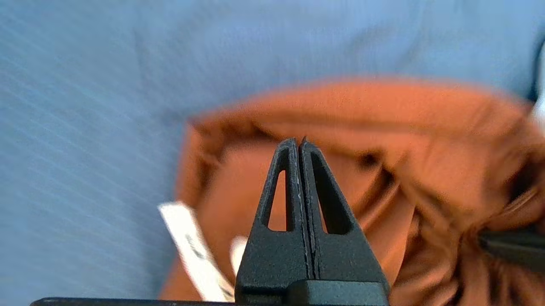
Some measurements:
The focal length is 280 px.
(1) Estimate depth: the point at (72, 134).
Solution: about 15.0 cm
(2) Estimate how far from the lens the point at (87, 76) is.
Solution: about 15.1 cm
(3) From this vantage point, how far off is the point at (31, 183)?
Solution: about 14.5 cm
